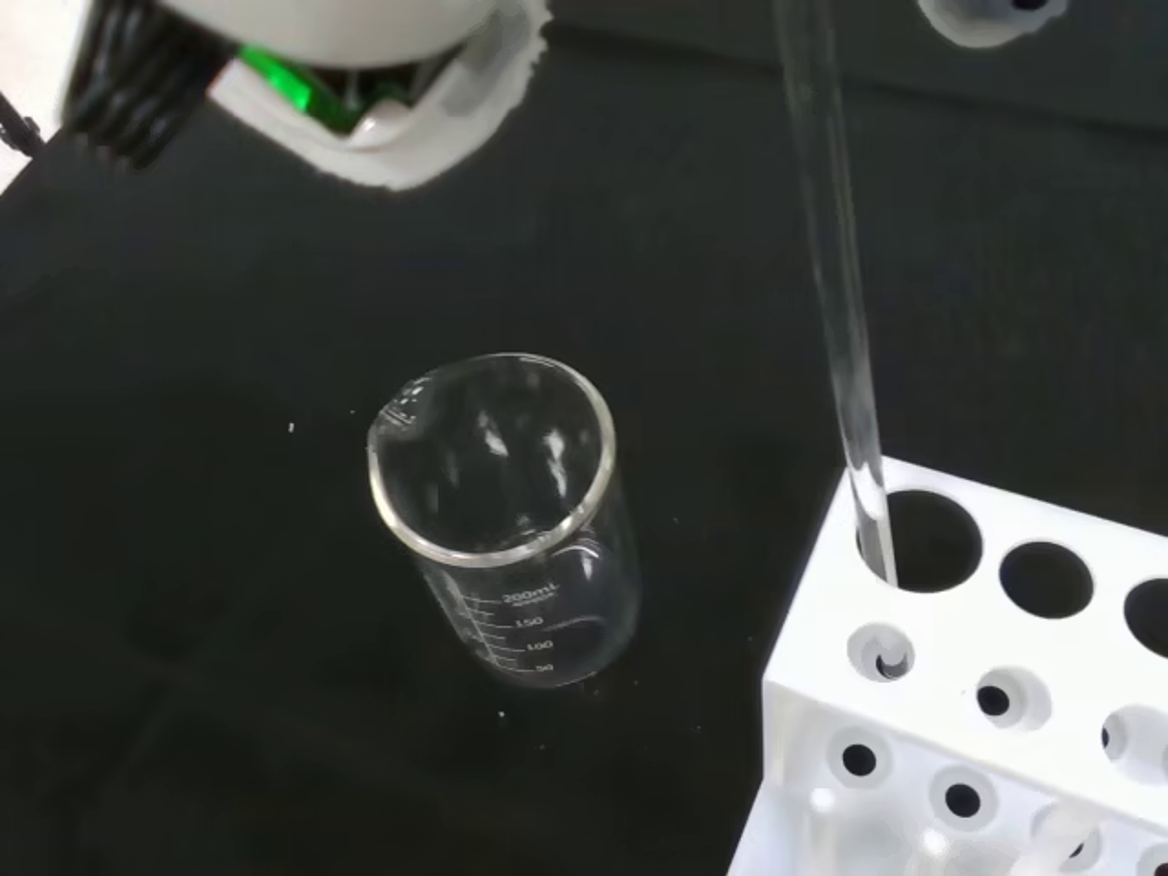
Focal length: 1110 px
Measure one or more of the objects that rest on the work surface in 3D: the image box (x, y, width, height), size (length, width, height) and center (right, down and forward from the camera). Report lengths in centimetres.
clear glass beaker: [369, 354, 272, 334], [6.8, 6.5, 9.6], [-1.8, 3.0, 34.2] cm

